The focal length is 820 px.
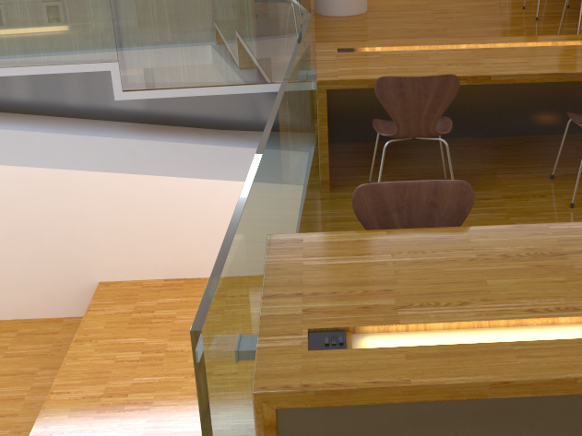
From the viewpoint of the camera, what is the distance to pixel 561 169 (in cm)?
435

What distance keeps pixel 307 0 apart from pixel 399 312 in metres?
2.87

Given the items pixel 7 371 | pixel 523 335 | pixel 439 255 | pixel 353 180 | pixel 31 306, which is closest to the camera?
pixel 523 335

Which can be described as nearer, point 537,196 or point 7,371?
point 537,196

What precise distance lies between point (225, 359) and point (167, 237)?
293 inches

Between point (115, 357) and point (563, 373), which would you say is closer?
point (563, 373)

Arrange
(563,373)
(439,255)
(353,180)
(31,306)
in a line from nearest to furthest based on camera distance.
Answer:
(563,373), (439,255), (353,180), (31,306)

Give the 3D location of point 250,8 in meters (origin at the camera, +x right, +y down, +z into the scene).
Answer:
(-0.23, -1.17, 4.54)

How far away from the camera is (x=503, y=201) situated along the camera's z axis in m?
4.02

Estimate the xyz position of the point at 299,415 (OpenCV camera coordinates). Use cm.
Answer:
(2, 44, 186)

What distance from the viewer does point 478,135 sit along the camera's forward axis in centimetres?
483

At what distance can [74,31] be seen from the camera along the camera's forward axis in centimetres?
455

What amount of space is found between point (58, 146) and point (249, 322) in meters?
2.80

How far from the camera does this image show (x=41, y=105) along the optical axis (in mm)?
4964

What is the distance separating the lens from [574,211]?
3.88 meters

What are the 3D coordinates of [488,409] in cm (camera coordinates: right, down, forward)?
(45, 43, 185)

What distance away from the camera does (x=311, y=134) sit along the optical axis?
4.54 m

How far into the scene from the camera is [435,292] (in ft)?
7.03

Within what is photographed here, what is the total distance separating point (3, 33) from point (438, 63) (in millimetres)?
2361

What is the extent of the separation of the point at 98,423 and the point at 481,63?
4928 mm

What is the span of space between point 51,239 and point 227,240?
25.2 feet

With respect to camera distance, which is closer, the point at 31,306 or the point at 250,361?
the point at 250,361

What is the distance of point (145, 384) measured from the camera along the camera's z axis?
7829mm
